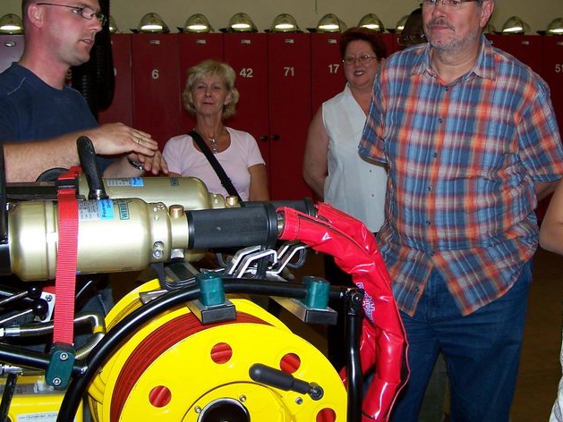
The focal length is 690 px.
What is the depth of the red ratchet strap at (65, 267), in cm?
98.2
